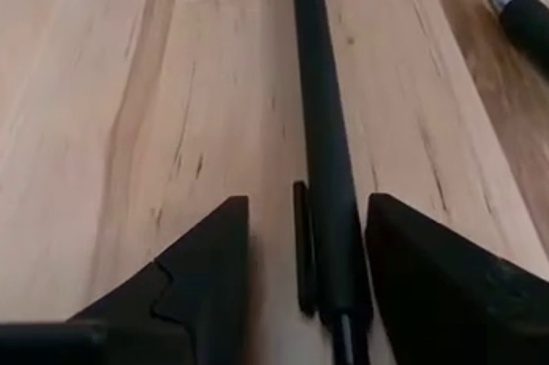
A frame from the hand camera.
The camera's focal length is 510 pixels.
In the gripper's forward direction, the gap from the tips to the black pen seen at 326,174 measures 0.007 meters.
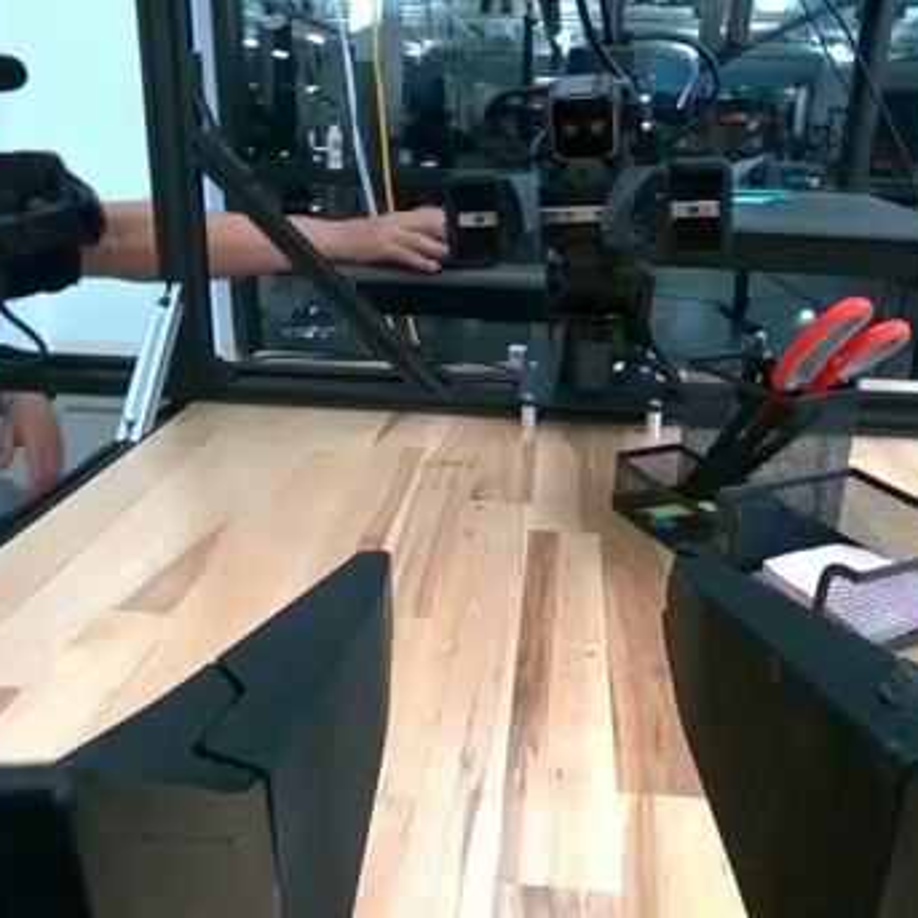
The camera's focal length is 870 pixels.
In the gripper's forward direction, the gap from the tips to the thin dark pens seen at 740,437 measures 0.398 meters.
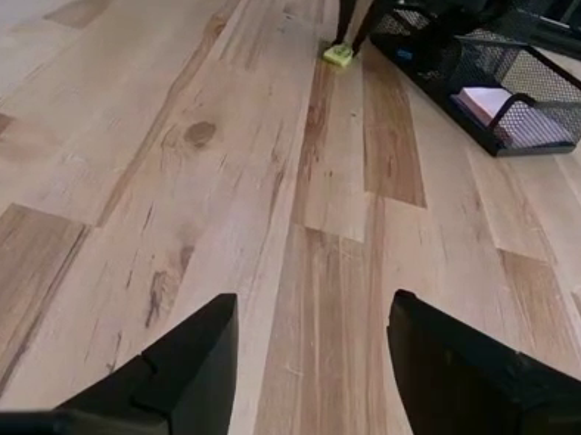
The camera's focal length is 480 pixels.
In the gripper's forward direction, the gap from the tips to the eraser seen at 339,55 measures 0.379 meters.
